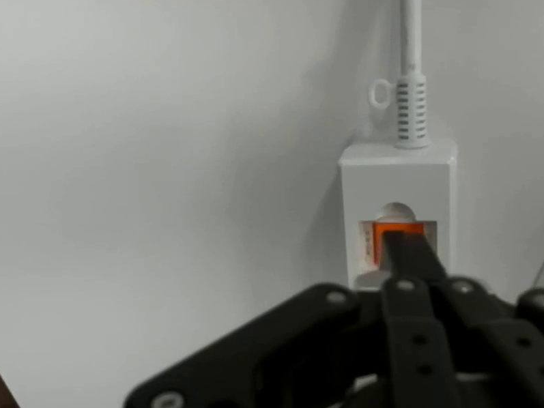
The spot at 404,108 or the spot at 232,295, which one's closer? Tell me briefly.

That's the spot at 404,108.

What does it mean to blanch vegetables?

Boil briefly, then cool in ice water.

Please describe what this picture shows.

A black gripper is reaching toward an orange switch on a white box with a cord coming out of its top, all against a plain pale surface.

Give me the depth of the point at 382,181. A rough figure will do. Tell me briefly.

20 centimeters from the camera.

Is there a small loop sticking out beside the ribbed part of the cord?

Yes, there is.

